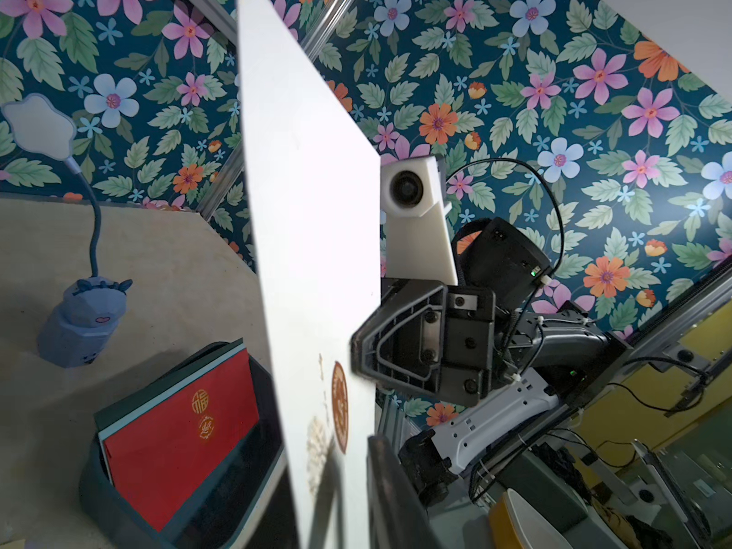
Checking: how far is the blue toy lamp at column 79, row 323 from my camera right now? No need to be exact. Reply in plain English.
Relative to the camera, the blue toy lamp at column 79, row 323 sits at a depth of 31cm.
Find the depth of point column 57, row 51. No need to be exact. Reply in plain English.
Point column 57, row 51 sits 40cm from the camera.
Please estimate how far the blue toy lamp at column 79, row 323 lies from the red envelope at column 178, row 436. No need to be exact. Reply in plain English.
In the real scene, the blue toy lamp at column 79, row 323 and the red envelope at column 178, row 436 are separated by 16cm, point to point.
How far back is point column 216, row 46 relative to the storage box at column 227, row 499, as seen by the camera? No need to be exact. Reply in plain English.
Subtracting the depth of the storage box at column 227, row 499 from that of point column 216, row 46 gives 23cm.
Under 24cm from the camera, the red envelope at column 178, row 436?
no
Compare the depth of point column 106, row 467 and point column 563, row 91; which is closer to the camera? Reply in plain English.
Between point column 563, row 91 and point column 106, row 467, the nearer to the camera turns out to be point column 106, row 467.
